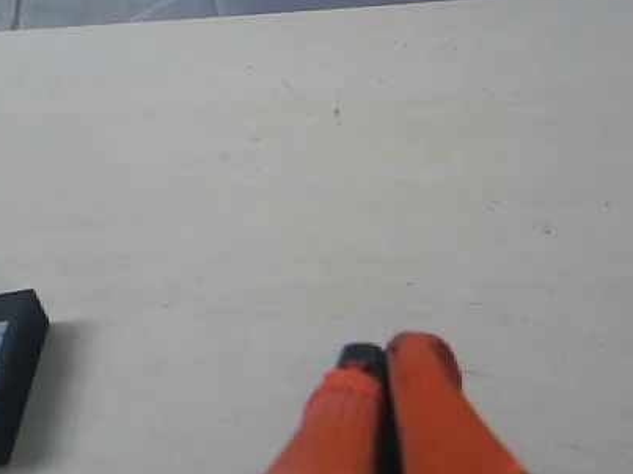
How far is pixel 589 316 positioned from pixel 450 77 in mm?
254

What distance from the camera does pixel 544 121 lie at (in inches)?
19.25

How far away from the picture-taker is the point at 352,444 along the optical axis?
8.7 cm

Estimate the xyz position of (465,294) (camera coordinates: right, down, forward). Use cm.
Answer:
(7.3, 2.8, 37.7)

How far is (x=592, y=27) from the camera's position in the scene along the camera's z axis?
23.06 inches

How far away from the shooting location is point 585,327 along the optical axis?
1.142 feet

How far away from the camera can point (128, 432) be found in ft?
1.124

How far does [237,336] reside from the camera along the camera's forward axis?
37.7cm

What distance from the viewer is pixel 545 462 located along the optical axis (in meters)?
0.299

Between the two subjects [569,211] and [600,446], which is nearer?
[600,446]

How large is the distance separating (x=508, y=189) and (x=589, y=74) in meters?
0.150

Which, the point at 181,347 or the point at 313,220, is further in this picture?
the point at 313,220

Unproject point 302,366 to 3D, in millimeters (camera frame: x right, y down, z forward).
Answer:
(-6, 58, 356)

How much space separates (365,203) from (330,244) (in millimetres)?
40

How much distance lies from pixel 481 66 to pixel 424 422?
1.657 feet

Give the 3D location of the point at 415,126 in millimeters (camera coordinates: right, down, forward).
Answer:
(65, -73, 506)

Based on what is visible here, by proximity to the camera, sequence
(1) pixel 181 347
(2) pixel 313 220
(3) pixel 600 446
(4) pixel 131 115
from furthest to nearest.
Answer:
(4) pixel 131 115 → (2) pixel 313 220 → (1) pixel 181 347 → (3) pixel 600 446

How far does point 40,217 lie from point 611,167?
341 millimetres

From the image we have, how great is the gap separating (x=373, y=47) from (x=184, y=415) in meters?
0.363

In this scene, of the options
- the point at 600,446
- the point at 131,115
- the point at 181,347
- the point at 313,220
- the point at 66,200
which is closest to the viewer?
the point at 600,446

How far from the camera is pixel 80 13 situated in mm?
869

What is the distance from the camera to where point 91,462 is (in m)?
0.334
